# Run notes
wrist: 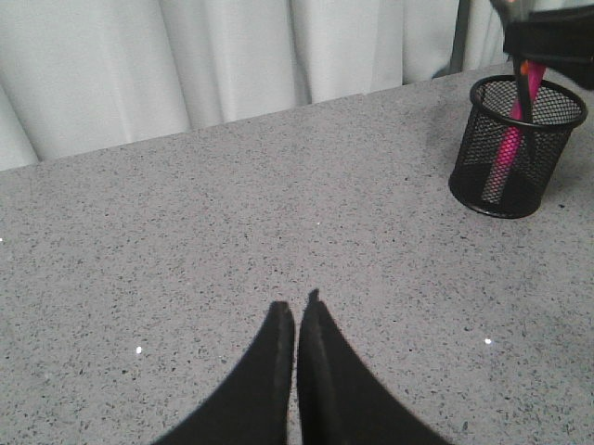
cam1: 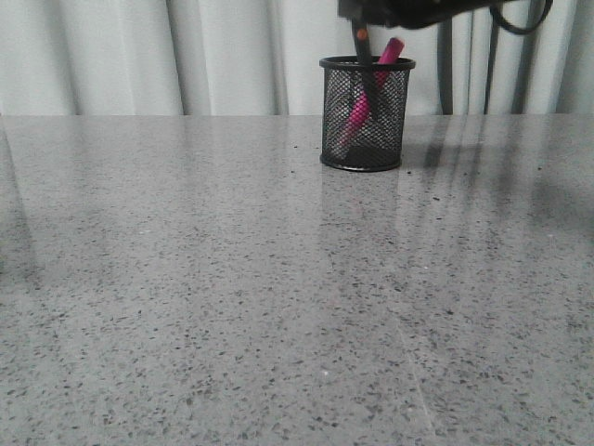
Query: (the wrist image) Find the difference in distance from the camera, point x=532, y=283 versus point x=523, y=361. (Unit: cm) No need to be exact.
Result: around 5 centimeters
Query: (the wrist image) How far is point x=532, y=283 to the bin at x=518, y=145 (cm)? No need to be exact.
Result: around 11 centimeters
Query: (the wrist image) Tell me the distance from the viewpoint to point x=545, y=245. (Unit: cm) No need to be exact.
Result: around 38 centimeters
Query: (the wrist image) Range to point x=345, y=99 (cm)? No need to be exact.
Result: around 57 centimeters
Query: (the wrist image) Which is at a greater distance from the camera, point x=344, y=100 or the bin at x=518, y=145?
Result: point x=344, y=100
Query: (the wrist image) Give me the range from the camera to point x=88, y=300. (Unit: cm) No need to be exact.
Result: around 34 centimeters
